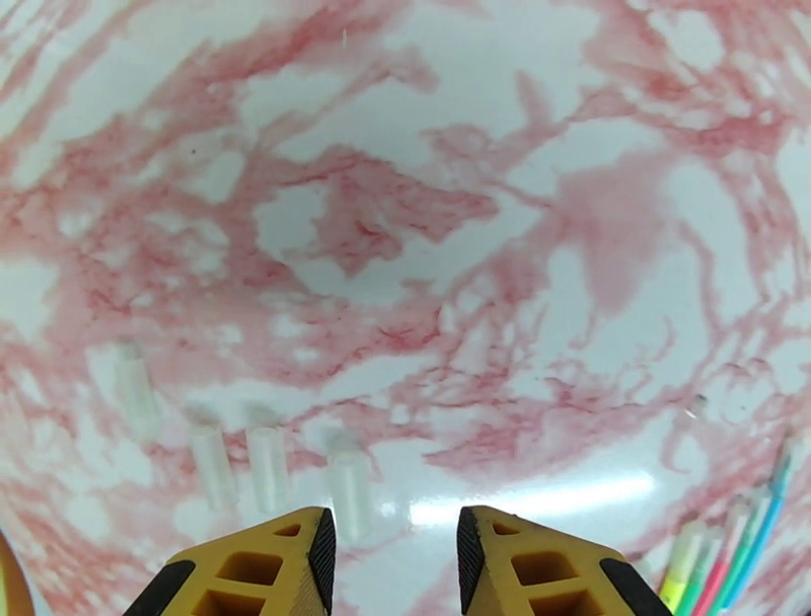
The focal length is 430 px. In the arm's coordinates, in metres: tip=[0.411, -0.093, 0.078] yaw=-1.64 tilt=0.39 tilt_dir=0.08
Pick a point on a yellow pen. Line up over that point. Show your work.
Yellow pen: at (690, 537)
Where the gripper would land: (412, 422)
Offset right in the picture: about 0.153 m
Offset up in the picture: about -0.076 m
Picture right, in the arm's axes = (cos(yaw), sin(yaw)) = (cos(-1.64), sin(-1.64)) = (-0.069, -0.998)
Picture up, in the arm's axes = (-sin(yaw), cos(yaw)) = (0.998, -0.069)
Move = offset right * picture right + offset up * picture up = 0.153 * (-0.069, -0.998) + (-0.076) * (0.998, -0.069) = (-0.086, -0.147) m
New position = tip + move = (0.411, -0.093) + (-0.086, -0.147) = (0.325, -0.240) m
Length of the move = sqrt((-0.086)^2 + (-0.147)^2) = 0.170 m
Lined up before the move (within 0.02 m)? 0.170 >= 0.02, so no
